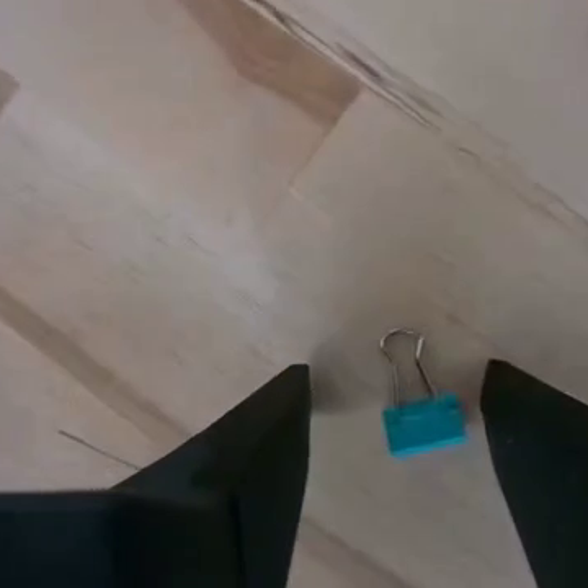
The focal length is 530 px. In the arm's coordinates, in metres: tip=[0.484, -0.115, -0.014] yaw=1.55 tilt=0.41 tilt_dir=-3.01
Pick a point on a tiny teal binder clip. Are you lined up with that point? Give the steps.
Tiny teal binder clip: at (422, 423)
Spot straight below the gripper: (406, 390)
Error right in the picture ≈ 0.003 m
Error up in the picture ≈ -0.006 m
Picture right, in the arm's axes = (cos(yaw), sin(yaw)) = (cos(1.55), sin(1.55)) = (0.021, 1.000)
Picture up, in the arm's axes = (-sin(yaw), cos(yaw)) = (-1.000, 0.021)
Move = error right × picture right + error up × picture up = 0.003 × (0.021, 1.000) + (-0.006) × (-1.000, 0.021) = (0.006, 0.003) m
New position = tip + move = (0.484, -0.115) + (0.006, 0.003) = (0.490, -0.112) m
Distance to move = √(0.006² + 0.003²) = 0.007 m
Lined up (within 0.02 m)? 0.007 < 0.02, so yes
